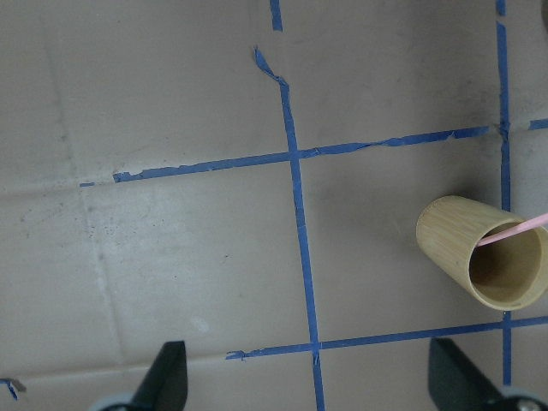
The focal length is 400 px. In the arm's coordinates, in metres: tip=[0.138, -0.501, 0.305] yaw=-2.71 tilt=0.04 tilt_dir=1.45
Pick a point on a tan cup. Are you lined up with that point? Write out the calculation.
Tan cup: at (505, 273)
Spot straight below the gripper: (292, 221)
Gap right in the picture ≈ 0.209 m
Gap up in the picture ≈ -0.043 m
Picture right, in the arm's axes = (cos(yaw), sin(yaw)) = (cos(-2.71), sin(-2.71)) = (-0.908, -0.418)
Picture up, in the arm's axes = (-sin(yaw), cos(yaw)) = (0.418, -0.908)
Move = gap right · picture right + gap up · picture up = 0.209 · (-0.908, -0.418) + (-0.043) · (0.418, -0.908) = (-0.208, -0.048) m
Goal = tip + move = (0.138, -0.501) + (-0.208, -0.048) = (-0.070, -0.549) m
Length of the move = √((-0.208)² + (-0.048)²) = 0.213 m
Lined up (within 0.02 m)? 0.213 ≥ 0.02, so no
